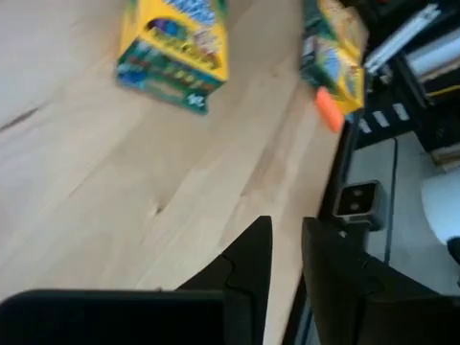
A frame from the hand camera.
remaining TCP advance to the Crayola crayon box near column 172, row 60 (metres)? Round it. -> 0.12m from the fingertips.
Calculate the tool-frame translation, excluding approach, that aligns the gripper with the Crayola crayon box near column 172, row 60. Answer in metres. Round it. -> Shift 0.07m left and 0.06m up.
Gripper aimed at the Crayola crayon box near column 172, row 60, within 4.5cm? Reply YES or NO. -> NO.
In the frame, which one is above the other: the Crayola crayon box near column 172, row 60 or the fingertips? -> In the frame, the Crayola crayon box near column 172, row 60 is above the fingertips.
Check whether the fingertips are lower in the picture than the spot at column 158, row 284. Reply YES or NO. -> NO.
